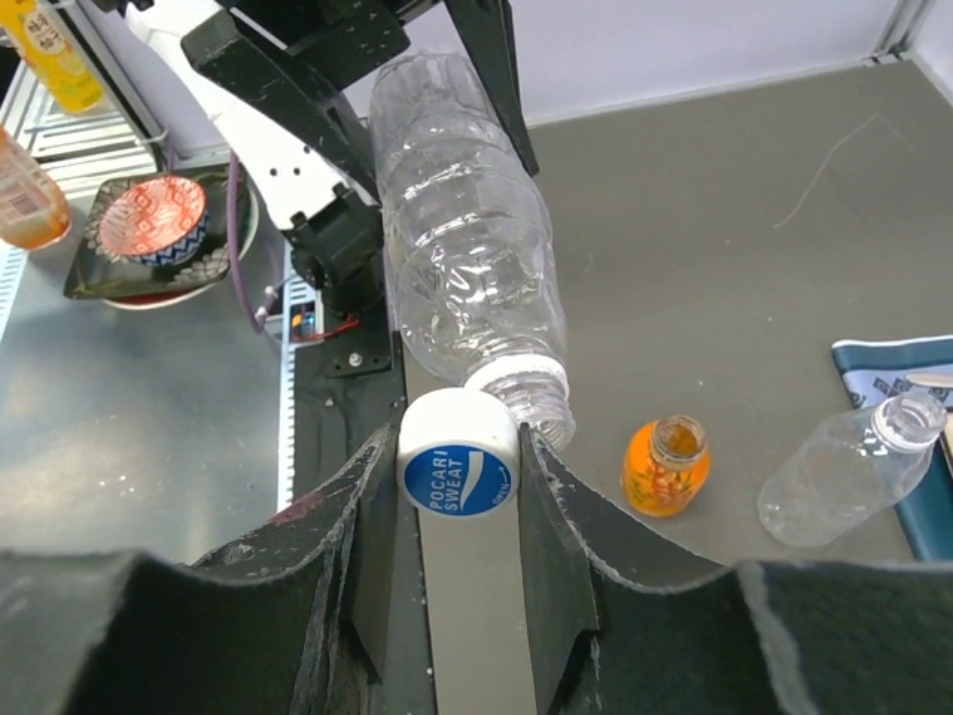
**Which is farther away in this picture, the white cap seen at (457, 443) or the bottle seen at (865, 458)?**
The bottle.

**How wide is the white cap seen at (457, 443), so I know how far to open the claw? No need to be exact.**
~3 centimeters.

